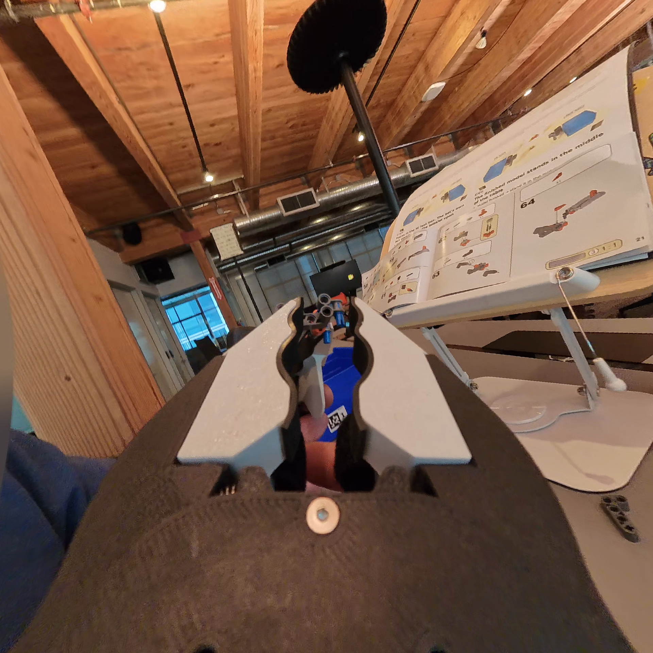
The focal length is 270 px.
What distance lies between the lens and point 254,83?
8.408 ft

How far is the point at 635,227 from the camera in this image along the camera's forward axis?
0.201 m

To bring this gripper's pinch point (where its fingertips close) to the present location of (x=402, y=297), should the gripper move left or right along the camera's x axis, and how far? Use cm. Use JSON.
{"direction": "right", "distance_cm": 10.0}

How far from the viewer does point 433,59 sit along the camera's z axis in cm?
346.9

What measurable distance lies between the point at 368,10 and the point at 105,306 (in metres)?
1.295

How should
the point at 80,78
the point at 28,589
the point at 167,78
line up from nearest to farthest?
the point at 28,589 < the point at 80,78 < the point at 167,78

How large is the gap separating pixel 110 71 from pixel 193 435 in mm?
3611

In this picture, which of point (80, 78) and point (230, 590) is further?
point (80, 78)

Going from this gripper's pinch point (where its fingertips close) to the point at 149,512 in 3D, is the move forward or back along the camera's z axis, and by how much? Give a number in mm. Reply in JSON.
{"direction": "back", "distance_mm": 99}

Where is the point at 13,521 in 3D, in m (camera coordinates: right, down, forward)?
(-0.258, 0.160, 0.225)

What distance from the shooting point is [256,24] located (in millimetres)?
2101

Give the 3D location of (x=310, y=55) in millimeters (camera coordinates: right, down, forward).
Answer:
(-61, -1030, 1041)

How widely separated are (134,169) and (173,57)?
147.2 cm

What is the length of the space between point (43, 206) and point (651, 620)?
99.7cm

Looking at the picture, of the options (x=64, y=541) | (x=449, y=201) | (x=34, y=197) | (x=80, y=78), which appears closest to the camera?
(x=64, y=541)

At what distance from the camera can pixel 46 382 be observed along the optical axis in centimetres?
55.0

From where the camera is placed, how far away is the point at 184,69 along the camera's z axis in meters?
2.557

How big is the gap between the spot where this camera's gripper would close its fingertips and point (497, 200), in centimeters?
29.2

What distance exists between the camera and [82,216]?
3.713 meters

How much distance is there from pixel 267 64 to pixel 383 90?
1900mm

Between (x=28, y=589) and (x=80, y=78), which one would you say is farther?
(x=80, y=78)

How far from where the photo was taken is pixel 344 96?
3336 mm

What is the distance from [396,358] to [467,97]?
6038mm

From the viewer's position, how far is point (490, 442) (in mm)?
67

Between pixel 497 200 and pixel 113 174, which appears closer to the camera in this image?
pixel 497 200

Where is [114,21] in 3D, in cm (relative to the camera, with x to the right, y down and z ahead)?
(-156.3, -224.8, 202.2)

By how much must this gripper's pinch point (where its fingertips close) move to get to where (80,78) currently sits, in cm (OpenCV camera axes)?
(-179.3, -179.3, 184.3)
